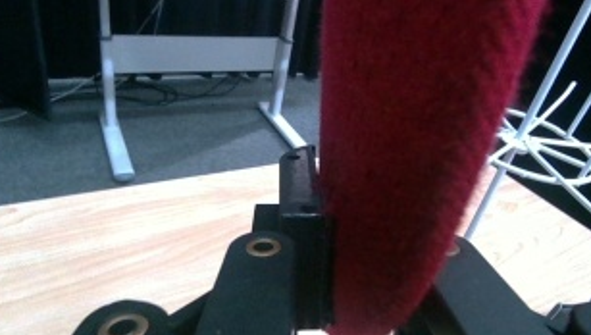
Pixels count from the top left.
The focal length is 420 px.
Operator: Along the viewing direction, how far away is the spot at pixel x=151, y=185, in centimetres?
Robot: The camera is 49.8cm from the spot at pixel x=151, y=185.
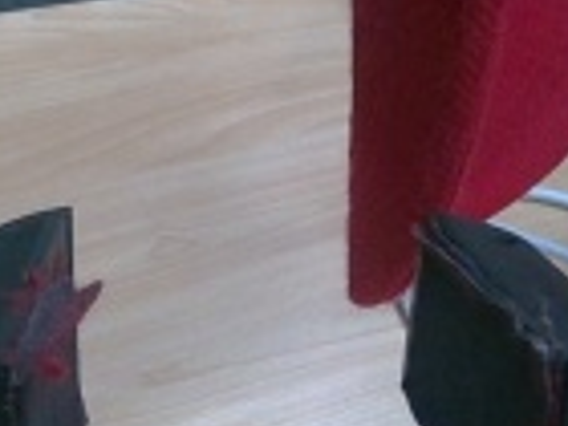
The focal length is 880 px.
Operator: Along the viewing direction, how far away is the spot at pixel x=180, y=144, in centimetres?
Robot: The camera is 40.4cm from the spot at pixel x=180, y=144.
